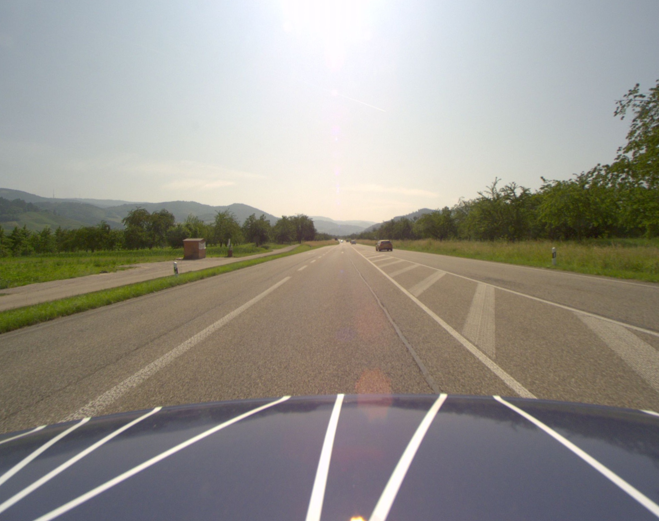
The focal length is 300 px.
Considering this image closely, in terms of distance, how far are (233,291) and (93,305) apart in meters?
3.76

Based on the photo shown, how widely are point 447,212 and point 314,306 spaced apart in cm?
5521

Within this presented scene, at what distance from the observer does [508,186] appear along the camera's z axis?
1296 inches

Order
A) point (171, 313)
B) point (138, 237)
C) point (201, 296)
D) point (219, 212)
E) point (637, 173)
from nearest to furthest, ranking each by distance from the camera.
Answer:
point (171, 313), point (201, 296), point (637, 173), point (138, 237), point (219, 212)

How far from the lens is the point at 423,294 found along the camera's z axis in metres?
8.86

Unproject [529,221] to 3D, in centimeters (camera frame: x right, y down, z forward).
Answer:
(2201, -429, 3234)

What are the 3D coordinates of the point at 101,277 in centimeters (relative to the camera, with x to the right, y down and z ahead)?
(-1463, 103, 2032)

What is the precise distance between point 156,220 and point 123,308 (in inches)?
2946

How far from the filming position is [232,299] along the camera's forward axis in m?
9.27

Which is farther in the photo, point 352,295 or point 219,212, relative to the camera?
point 219,212

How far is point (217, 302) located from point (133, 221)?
77.5 meters

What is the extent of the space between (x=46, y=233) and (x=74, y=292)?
294ft

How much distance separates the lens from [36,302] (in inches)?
492

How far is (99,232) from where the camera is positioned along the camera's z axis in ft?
222

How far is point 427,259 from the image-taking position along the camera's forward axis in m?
21.8

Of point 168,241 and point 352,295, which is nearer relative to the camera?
point 352,295

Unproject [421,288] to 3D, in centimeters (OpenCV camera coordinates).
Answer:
(300, 89, 982)

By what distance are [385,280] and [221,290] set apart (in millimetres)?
6122

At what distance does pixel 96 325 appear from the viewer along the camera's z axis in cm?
696

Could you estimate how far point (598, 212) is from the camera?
22.4m

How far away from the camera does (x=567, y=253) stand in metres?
15.7

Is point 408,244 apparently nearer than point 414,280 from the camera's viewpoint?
No

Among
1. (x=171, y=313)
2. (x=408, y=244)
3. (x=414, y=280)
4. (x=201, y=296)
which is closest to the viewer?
(x=171, y=313)
